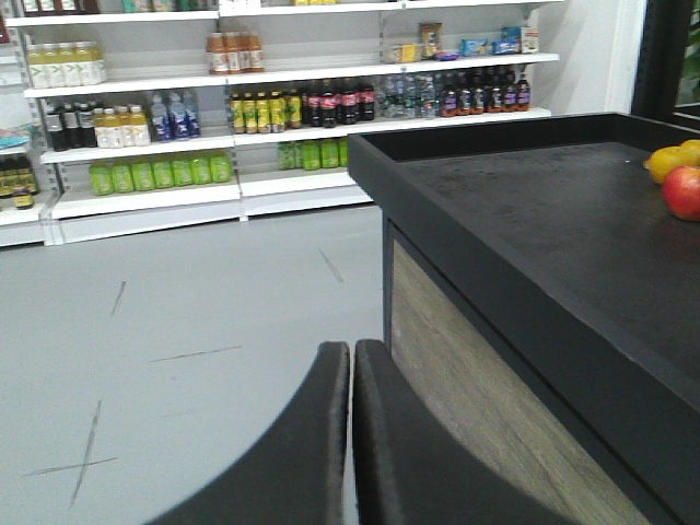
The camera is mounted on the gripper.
1. Please report the distance between the lens and the surface at x=532, y=82. Give it in feet. Leave out the unit.
11.3
2. Please report the distance between the lens and the surface at x=54, y=388. Give it in feet. Leave out the unit.
5.4
3. Please report the distance between the lens and the surface at x=186, y=207. Give it in feet. Leave out the unit.
9.1
4. Please report the distance between the lens and the surface at x=67, y=294. Give it in feet. Leave out the unit.
7.2
